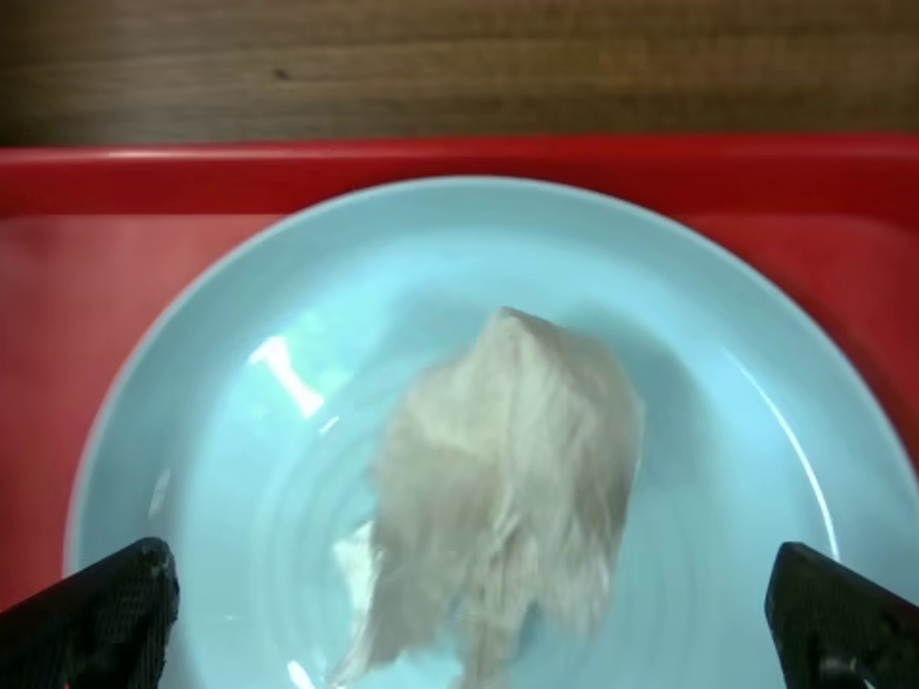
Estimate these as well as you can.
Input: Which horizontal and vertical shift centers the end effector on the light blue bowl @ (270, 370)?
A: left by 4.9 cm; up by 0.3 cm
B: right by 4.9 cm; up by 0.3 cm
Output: A
